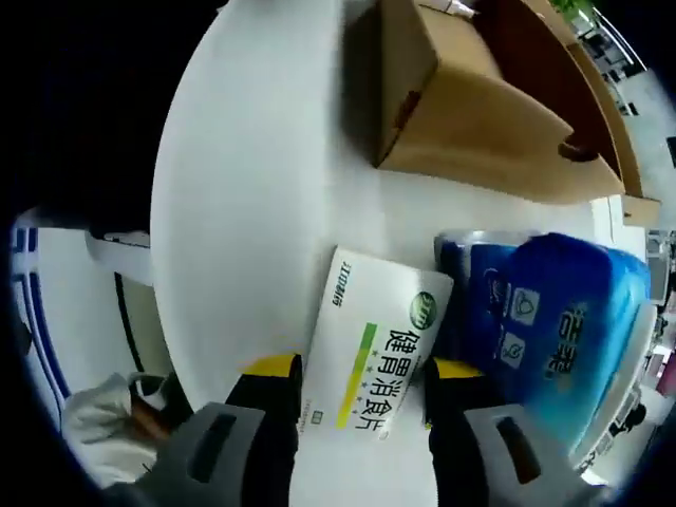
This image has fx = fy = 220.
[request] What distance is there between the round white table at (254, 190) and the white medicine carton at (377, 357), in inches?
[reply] 4.7
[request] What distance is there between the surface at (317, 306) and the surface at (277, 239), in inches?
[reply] 1.8
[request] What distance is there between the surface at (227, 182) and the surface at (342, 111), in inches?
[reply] 3.5
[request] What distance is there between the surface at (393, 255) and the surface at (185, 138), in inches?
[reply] 7.0
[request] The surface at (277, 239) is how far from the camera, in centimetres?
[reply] 12.5
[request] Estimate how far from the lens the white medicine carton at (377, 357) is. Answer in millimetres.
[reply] 109
